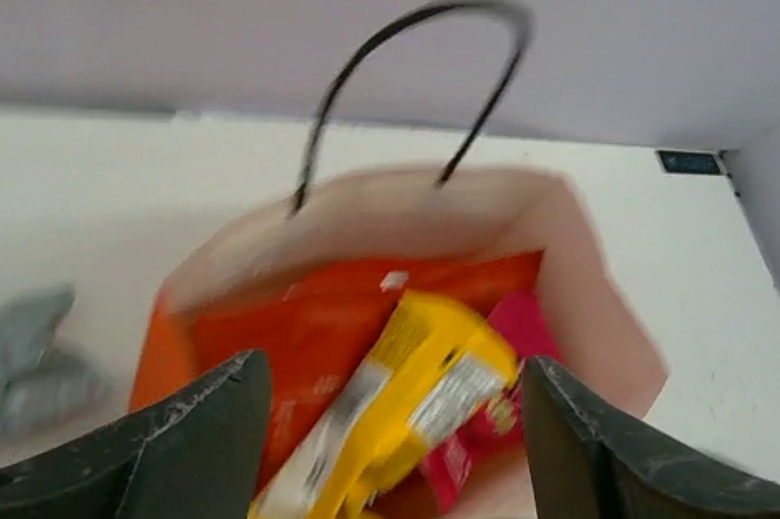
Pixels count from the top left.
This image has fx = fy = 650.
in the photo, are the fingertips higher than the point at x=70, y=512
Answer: yes
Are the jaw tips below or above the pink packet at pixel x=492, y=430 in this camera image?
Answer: above
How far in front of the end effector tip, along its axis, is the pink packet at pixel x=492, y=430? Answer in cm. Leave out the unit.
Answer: 7.3
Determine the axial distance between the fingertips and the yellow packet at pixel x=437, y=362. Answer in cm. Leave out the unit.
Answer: 7.5
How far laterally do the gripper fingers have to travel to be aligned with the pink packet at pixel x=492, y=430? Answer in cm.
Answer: right 4.3
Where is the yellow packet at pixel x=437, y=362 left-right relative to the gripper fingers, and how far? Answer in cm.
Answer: right 1.4
